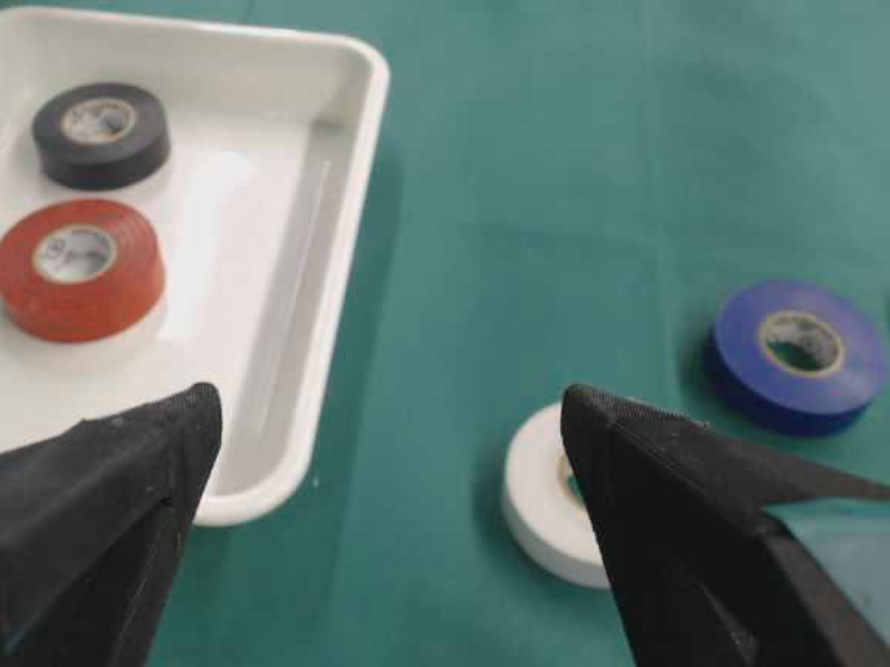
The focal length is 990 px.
The red tape roll located at (79, 266) measures 7.0 centimeters across.
In the comparison between the red tape roll located at (79, 266) and the white tape roll located at (547, 519), the closer to the camera is the white tape roll.
